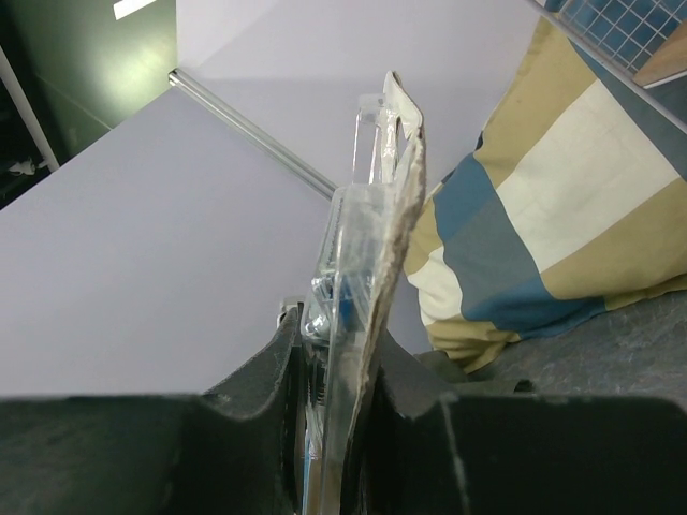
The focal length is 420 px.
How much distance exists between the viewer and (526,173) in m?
0.551

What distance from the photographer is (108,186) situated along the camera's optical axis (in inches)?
35.21

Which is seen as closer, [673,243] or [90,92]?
[673,243]

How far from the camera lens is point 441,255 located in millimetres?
748

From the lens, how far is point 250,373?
0.088 m

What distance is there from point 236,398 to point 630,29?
0.362 m

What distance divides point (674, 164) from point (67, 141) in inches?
98.50

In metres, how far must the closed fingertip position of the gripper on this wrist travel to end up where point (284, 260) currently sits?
0.819

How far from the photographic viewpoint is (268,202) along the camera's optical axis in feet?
3.278

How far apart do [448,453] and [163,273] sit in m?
0.910

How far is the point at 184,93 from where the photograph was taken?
40.77 inches

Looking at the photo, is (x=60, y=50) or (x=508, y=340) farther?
(x=60, y=50)

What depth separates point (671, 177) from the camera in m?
0.408

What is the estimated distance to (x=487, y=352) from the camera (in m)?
0.751

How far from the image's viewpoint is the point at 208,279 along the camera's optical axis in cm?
88.8

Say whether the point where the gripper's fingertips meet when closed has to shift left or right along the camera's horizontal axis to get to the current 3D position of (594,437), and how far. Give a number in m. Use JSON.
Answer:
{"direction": "right", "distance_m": 0.021}

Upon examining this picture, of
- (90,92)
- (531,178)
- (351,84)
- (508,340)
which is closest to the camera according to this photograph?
(531,178)

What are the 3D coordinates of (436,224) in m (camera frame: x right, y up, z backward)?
(0.173, 0.062, -0.768)

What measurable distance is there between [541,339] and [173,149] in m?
0.863

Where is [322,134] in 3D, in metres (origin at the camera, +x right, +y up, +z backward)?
(-0.043, 0.278, -0.941)

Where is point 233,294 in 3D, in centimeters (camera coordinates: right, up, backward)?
(-23.0, -7.7, -89.4)

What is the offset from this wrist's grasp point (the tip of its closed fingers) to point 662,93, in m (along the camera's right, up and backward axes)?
(0.223, 0.134, -0.137)

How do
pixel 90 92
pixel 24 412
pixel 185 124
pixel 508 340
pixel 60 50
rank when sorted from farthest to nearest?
pixel 90 92 > pixel 60 50 > pixel 185 124 > pixel 508 340 > pixel 24 412

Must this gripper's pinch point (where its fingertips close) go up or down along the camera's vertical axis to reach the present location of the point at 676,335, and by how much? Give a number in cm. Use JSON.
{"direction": "down", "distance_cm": 6.0}

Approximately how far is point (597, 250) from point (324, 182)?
2.202 ft

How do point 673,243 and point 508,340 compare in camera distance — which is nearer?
point 673,243

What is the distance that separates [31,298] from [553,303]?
2.913 feet
